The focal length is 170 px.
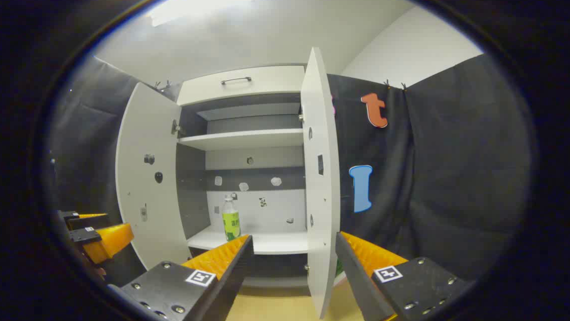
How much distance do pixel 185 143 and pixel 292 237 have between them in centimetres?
63.9

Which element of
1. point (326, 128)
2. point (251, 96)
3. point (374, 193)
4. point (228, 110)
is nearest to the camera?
point (326, 128)

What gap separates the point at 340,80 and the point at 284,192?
88.0 centimetres

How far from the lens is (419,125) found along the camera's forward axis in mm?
789

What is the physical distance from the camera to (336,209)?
0.228 meters

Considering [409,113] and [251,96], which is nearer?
[251,96]

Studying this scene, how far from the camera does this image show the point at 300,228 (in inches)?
29.49

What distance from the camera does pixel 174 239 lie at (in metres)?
0.408

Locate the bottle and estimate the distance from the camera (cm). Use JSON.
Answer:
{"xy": [230, 218], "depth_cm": 54.3}

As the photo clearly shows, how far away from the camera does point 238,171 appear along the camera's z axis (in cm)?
77.5

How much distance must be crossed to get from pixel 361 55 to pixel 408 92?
1.115 m

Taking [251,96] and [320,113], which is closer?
[320,113]

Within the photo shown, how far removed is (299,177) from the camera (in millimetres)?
774

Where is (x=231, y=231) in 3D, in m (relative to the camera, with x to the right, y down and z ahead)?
(-0.210, 0.306, 0.541)

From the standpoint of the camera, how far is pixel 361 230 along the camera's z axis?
833 mm

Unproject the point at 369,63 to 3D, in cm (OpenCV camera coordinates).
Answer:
(93.9, -128.9, 132.9)

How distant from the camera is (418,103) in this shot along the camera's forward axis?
778 millimetres

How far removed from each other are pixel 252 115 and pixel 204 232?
692 mm
